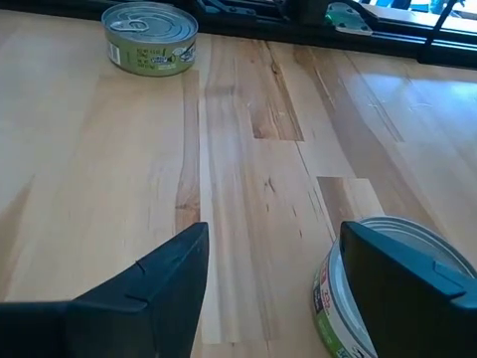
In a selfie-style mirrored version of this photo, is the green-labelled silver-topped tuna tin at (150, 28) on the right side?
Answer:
yes
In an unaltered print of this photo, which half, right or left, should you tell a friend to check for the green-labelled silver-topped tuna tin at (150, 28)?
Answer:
left
